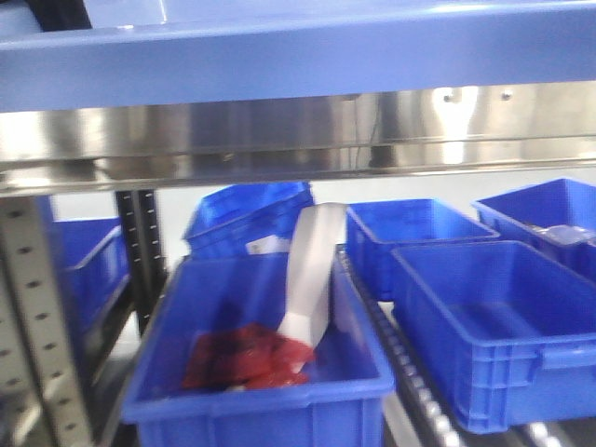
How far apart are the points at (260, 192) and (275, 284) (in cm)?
48.0
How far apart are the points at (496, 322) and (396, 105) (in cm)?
79.2
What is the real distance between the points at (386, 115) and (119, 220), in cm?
122.0
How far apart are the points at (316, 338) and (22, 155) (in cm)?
72.3
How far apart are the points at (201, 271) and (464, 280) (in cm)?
62.9
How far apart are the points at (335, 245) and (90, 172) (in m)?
0.630
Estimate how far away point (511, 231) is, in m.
1.379
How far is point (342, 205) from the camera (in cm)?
103.5
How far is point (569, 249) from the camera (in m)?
1.123
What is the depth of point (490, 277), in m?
1.123
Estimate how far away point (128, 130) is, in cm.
41.4
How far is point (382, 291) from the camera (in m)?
1.184
